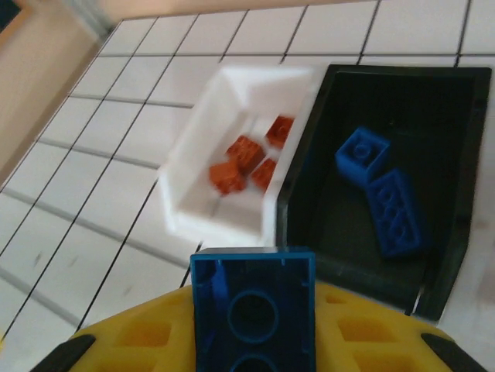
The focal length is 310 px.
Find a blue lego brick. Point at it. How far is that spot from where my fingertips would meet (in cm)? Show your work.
Where the fingertips would meet: pixel (254, 302), depth ≈ 9.3 cm
Blue lego brick: pixel (253, 294), depth ≈ 8.2 cm
Forward = object depth - fingertip depth = 8.2 - 9.3 = -1.1 cm
Right of the fingertips ≈ 0.0 cm
Down from the fingertips ≈ -0.6 cm
Straight-line distance = √(forward² + right² + down²) = √((-1.1)² + 0.0² + (-0.6)²) = 1.3 cm
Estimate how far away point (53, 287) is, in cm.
36.8
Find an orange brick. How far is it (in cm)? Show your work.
Pixel: (244, 150)
Opposite edges: (237, 162), (256, 143)
Apparent size = √((256 - 237)² + (162 - 143)²) = 27 px
Actual size ≈ 3.0 cm
Distance = focal length · actual size / apparent size = 310 · 3.0 / 27 = 34.4 cm
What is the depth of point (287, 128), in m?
0.323
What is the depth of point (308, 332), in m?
0.075
